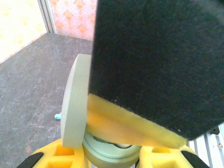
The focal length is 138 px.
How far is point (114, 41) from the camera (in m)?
0.031
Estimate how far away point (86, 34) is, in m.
0.762
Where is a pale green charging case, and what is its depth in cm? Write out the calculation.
Position in the image: (108, 151)
Edges: (83, 145), (136, 162)
Size in pixels = √((136 - 83)² + (162 - 145)²) = 56 px
Physical size ≈ 3.1 cm
Depth = focal length · physical size / size in pixels = 138 · 3.1 / 56 = 7.6 cm
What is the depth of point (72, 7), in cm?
68.4
